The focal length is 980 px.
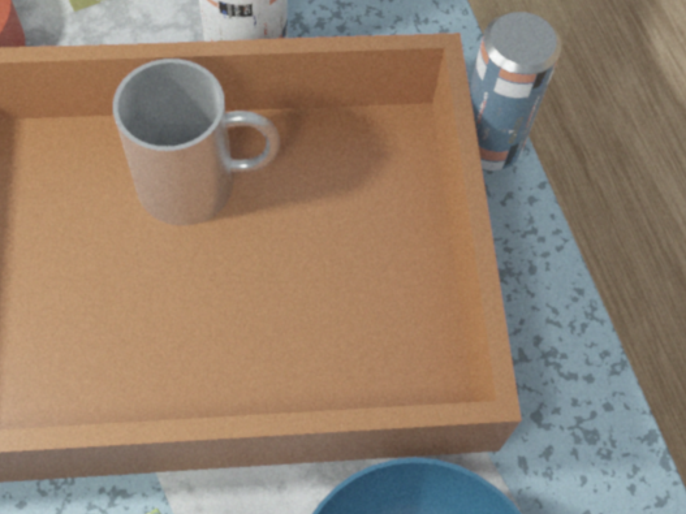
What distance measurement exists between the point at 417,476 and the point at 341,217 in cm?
21.2

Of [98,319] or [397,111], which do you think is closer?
[98,319]

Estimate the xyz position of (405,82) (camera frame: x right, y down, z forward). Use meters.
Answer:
(0.049, -0.136, 0.764)

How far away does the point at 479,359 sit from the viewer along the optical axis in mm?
655

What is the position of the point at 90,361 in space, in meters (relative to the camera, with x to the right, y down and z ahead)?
(-0.177, 0.073, 0.685)

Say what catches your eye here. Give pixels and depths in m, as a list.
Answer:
- can (510, 83): 0.664 m
- mug (176, 119): 0.731 m

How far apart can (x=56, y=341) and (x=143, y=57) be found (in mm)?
214

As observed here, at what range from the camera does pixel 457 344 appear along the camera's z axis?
702 mm

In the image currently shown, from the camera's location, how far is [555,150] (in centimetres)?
138.6

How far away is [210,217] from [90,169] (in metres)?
0.103

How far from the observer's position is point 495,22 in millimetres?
665

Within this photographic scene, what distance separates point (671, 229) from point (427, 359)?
53.9 cm

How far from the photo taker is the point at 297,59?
2.385ft

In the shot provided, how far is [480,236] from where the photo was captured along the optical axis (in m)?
0.660

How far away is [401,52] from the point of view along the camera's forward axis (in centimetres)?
72.9

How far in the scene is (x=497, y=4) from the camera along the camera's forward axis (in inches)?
67.43
